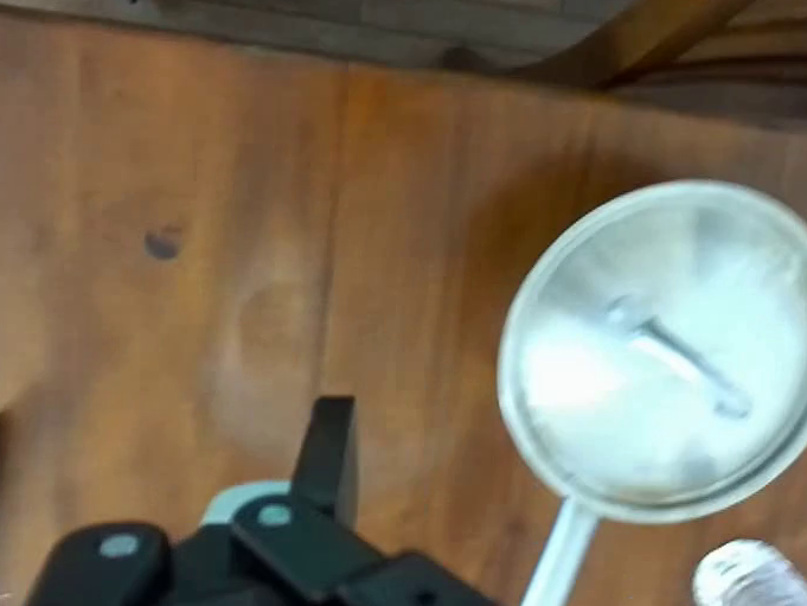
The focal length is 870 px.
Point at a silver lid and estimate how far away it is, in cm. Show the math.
Position in the image: (674, 331)
Endpoints: (592, 508), (755, 191)
Apparent span = sqrt((755 - 592)^2 + (508 - 191)^2) = 356 px
True span: about 19.3 cm
Depth = focal length * true span / apparent span = 870 * 19.3 / 356 = 47.2 cm
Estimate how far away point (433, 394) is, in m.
0.552
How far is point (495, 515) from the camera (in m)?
0.584
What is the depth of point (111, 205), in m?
0.493
